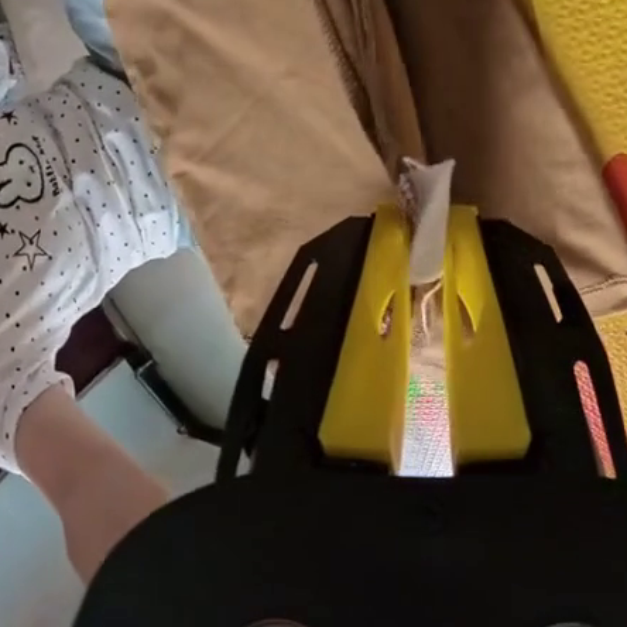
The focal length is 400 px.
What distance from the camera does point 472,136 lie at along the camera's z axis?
231 mm

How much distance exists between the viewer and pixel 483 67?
0.656ft

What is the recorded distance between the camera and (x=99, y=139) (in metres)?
0.651

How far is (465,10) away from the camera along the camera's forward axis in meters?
0.184

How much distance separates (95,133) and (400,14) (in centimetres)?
65.1

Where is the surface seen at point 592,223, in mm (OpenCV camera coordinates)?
(193, -56, 224)

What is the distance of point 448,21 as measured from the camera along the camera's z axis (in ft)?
0.635

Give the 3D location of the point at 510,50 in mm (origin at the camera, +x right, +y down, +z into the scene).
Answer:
(116, -161, 185)

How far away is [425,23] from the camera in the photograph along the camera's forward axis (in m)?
0.201

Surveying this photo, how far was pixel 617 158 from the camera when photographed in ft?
0.643

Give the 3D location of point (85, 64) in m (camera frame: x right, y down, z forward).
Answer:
(-0.497, -0.449, 0.650)

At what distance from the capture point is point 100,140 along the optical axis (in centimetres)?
65.4

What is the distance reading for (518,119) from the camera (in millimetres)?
209
